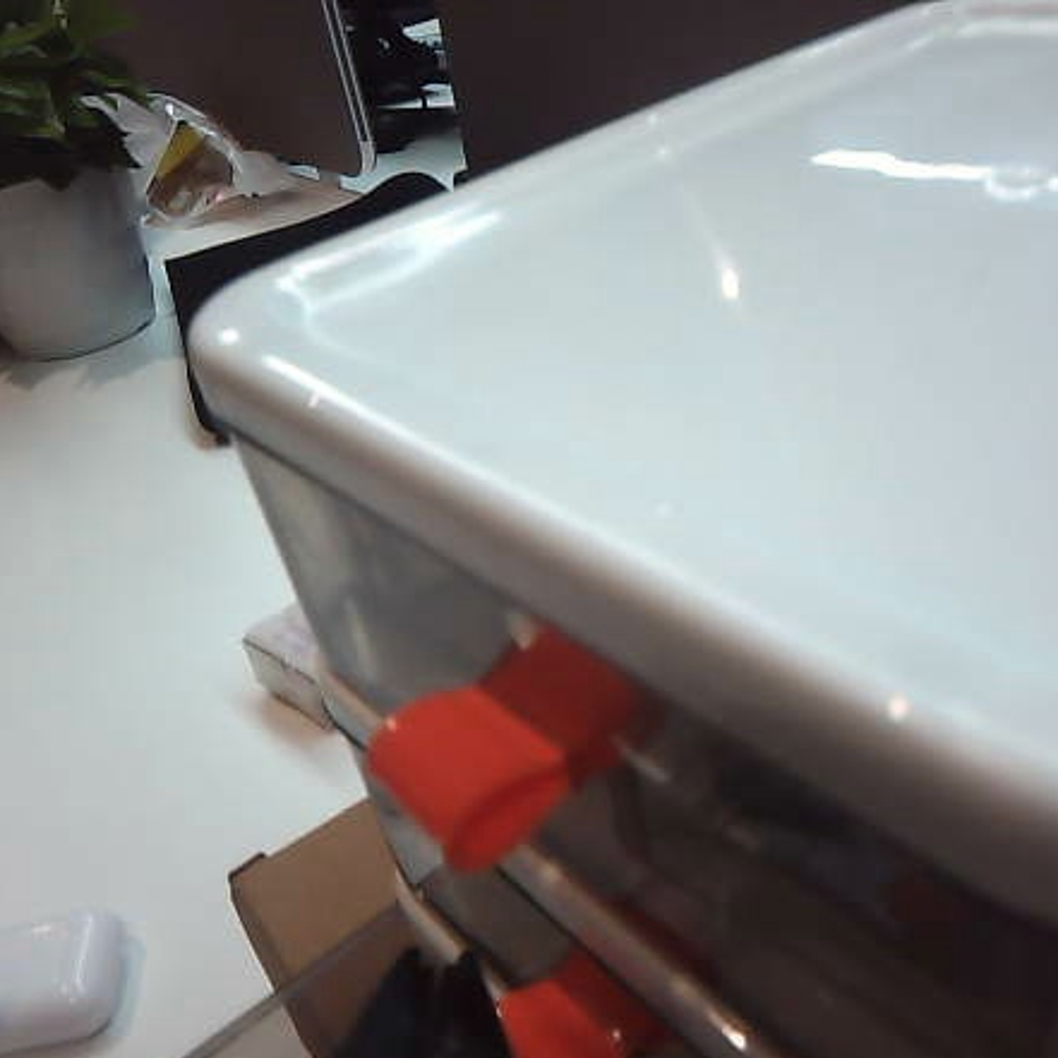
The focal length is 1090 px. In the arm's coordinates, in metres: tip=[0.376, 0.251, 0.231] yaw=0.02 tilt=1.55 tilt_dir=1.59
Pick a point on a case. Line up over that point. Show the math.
Case: pixel (34, 984)
Going straight down, the gripper lands: below the image
Offset right in the image ≈ -0.178 m
Offset up in the image ≈ 0.156 m
Image right, in the arm's axes = (cos(yaw), sin(yaw)) = (cos(0.02), sin(0.02)) = (1.000, 0.020)
Image up, in the arm's axes = (-sin(yaw), cos(yaw)) = (-0.020, 1.000)
Move = offset right × image right + offset up × image up = -0.178 × (1.000, 0.020) + 0.156 × (-0.020, 1.000) = (-0.181, 0.152) m
Goal = tip + move = (0.376, 0.251) + (-0.181, 0.152) = (0.195, 0.403) m
Distance to move = √((-0.181)² + 0.152²) = 0.236 m
Lined up before moving (within 0.02 m)? 0.236 ≥ 0.02, so no
